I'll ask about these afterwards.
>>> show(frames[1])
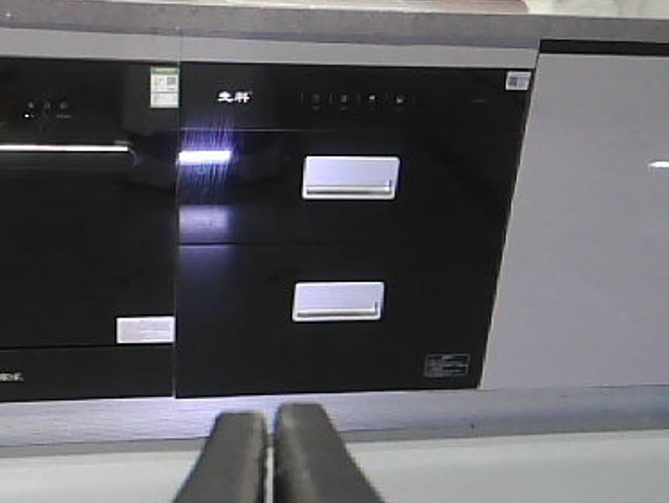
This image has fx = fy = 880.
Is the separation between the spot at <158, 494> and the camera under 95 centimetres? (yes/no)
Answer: no
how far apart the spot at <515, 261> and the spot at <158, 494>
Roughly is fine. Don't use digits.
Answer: seventy-seven centimetres
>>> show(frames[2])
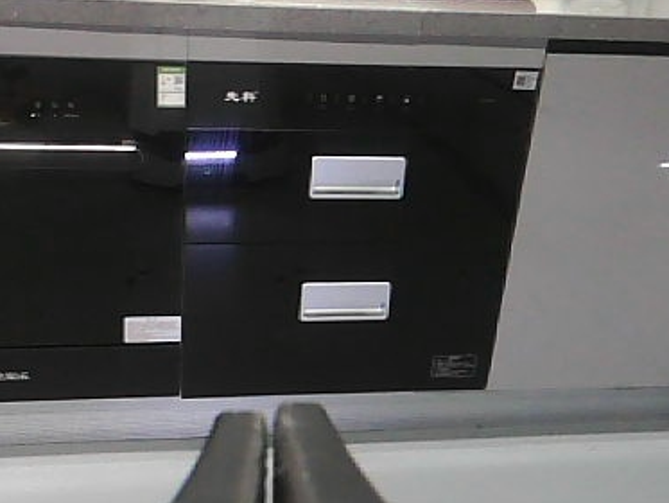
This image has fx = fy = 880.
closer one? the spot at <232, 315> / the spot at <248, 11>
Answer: the spot at <248, 11>
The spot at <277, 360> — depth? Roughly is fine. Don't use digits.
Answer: one hundred sixty-three centimetres
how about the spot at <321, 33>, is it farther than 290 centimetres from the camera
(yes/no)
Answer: no
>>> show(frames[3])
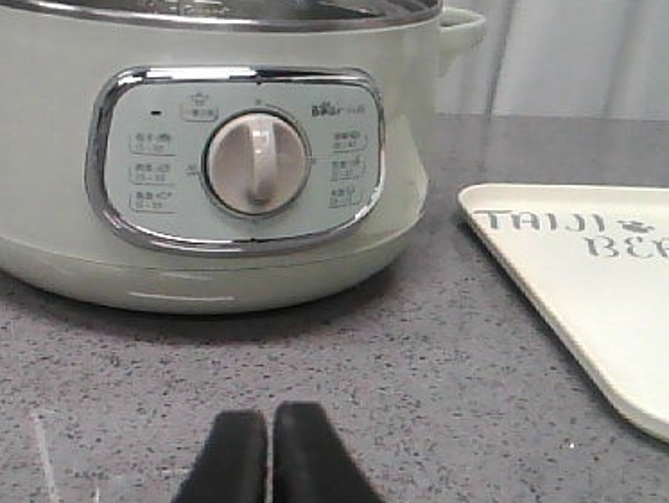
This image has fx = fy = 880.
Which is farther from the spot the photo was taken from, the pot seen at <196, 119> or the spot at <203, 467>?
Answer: the pot seen at <196, 119>
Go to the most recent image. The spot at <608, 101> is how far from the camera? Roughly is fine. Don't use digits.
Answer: eighty-four centimetres
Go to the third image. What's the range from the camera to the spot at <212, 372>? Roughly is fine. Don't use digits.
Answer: thirty-six centimetres
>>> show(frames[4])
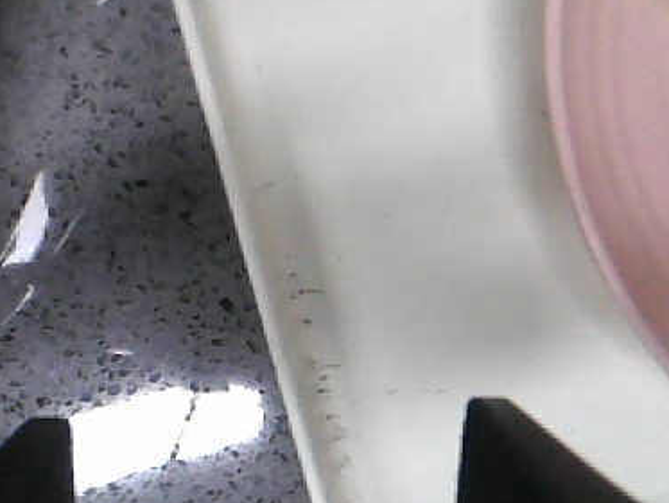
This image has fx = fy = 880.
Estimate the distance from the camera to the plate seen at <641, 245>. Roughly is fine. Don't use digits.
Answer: twenty centimetres
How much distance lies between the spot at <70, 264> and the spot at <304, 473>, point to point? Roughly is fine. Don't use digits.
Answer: seven centimetres
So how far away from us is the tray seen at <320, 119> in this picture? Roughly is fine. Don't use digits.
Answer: twenty centimetres
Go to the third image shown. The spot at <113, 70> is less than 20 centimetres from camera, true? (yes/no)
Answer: no
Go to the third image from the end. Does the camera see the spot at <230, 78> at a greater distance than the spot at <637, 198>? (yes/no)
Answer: no
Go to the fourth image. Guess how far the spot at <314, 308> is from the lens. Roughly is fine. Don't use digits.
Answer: twenty centimetres
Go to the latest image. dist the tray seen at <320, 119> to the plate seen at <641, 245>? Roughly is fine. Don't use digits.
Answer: seven centimetres
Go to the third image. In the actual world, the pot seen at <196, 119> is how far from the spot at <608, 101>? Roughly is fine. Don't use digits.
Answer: sixty centimetres
